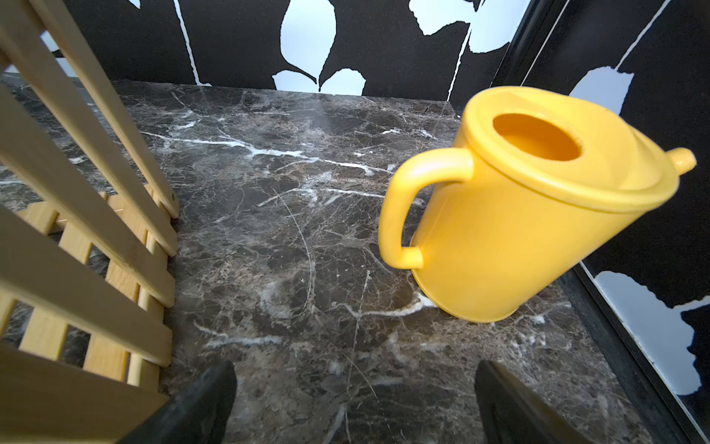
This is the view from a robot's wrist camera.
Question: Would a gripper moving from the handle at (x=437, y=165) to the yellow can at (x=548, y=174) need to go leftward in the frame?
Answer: no

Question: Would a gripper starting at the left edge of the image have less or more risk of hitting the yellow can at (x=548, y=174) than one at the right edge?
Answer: less

